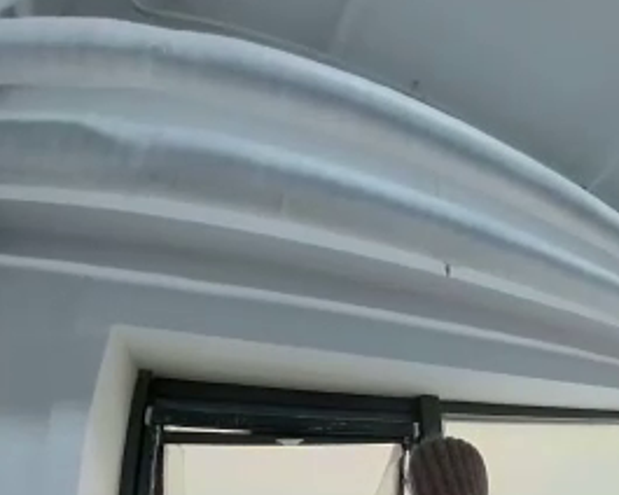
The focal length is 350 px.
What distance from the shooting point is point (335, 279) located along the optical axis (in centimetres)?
108.1

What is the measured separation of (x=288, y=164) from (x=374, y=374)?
2.043 ft

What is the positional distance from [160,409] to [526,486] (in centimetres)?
137.1

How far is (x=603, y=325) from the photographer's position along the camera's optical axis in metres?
1.124

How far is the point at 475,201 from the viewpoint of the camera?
2.830ft

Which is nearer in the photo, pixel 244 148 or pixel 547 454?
pixel 244 148

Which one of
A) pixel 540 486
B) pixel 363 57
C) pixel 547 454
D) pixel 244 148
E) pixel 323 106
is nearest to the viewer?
pixel 323 106

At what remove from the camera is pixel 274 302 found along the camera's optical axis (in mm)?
1006

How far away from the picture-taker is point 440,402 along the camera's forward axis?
1.151 metres

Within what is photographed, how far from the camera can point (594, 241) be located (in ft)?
2.499

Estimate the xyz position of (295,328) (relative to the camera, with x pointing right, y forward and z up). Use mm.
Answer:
(-42, 957, -206)

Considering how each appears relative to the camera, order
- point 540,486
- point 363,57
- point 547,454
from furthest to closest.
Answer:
point 363,57
point 547,454
point 540,486

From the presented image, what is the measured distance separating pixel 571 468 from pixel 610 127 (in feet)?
6.794

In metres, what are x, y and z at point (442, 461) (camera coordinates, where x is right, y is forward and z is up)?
(0.032, 0.078, -0.056)

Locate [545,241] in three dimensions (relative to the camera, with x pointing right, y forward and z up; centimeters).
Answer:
(64.6, 87.5, 5.7)

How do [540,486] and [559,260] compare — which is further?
[540,486]

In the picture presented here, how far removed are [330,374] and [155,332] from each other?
484mm

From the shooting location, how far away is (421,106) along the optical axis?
0.702m

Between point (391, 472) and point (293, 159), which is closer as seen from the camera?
point (293, 159)

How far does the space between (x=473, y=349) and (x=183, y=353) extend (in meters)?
0.854

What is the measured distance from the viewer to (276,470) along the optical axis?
1.086 m

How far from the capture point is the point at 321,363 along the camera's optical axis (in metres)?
0.970

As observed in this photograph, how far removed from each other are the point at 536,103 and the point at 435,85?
0.578m
